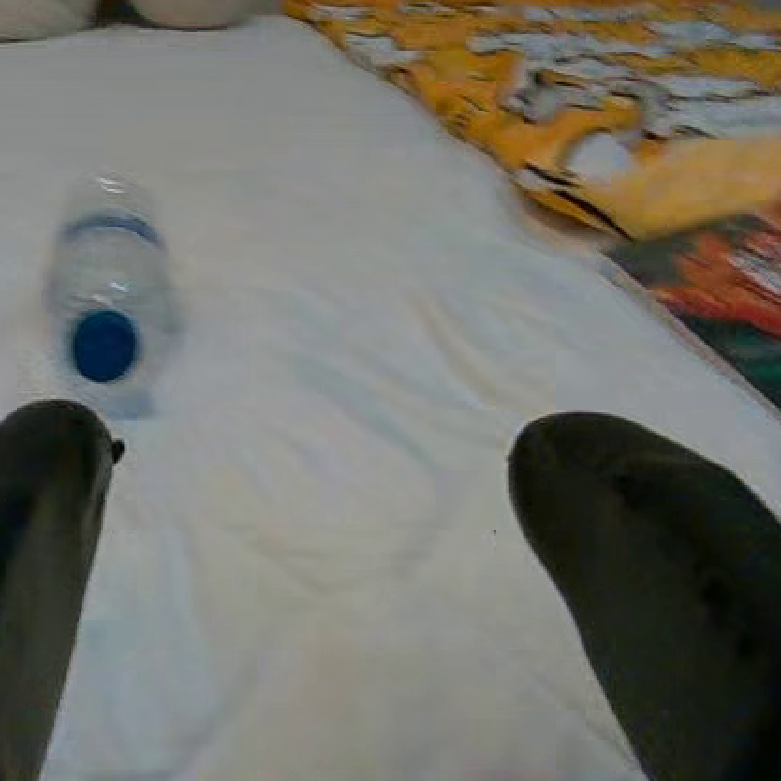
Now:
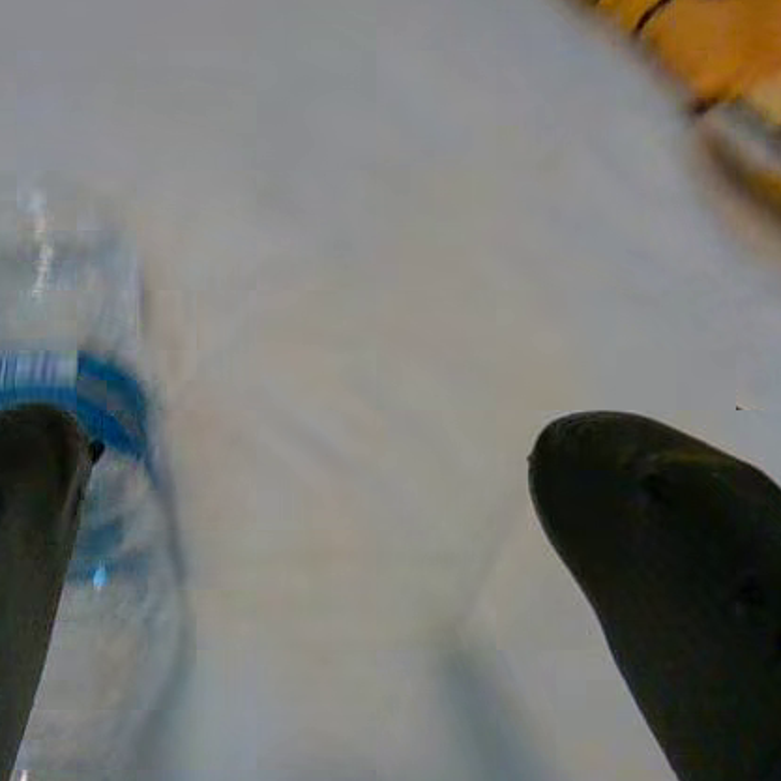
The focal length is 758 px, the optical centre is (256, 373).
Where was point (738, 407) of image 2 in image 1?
[502, 286]
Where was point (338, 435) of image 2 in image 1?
[272, 292]
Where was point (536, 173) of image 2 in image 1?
[409, 203]
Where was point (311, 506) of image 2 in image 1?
[254, 313]
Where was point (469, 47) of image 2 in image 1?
[381, 154]
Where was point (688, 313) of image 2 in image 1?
[485, 255]
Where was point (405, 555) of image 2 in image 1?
[302, 328]
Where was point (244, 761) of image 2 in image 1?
[209, 384]
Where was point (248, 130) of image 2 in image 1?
[237, 186]
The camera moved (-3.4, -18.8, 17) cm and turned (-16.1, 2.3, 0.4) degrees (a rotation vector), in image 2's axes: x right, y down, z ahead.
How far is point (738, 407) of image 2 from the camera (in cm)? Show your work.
In image 1: (502, 286)
Lens distortion: small
Corrected for the turn = (502, 286) rotated by (16.1, -2.3, -0.4) degrees = (484, 58)
Parallax in y = 58 - 407 = -349 px
Pixels from centre = 58 - 373 = -315 px
Depth = (focal length * move down - pixels from centre * move ahead) / parallax = (758 * (-18.8) - (-315) * 17) / (-349) = (-14250.4 - (-5355)) / (-349) = -8895.4 / (-349) = 25.5 cm
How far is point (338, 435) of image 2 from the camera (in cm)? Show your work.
In image 1: (272, 292)
Lens distortion: small
Corrected for the turn = (272, 292) rotated by (16.1, -2.3, -0.4) degrees = (240, 64)
Parallax in y = 64 - 435 = -371 px
Pixels from centre = 64 - 373 = -309 px
Depth = (focal length * move down - pixels from centre * move ahead) / parallax = (758 * (-18.8) - (-309) * 17) / (-371) = (-14250.4 - (-5253)) / (-371) = -8997.4 / (-371) = 24.3 cm
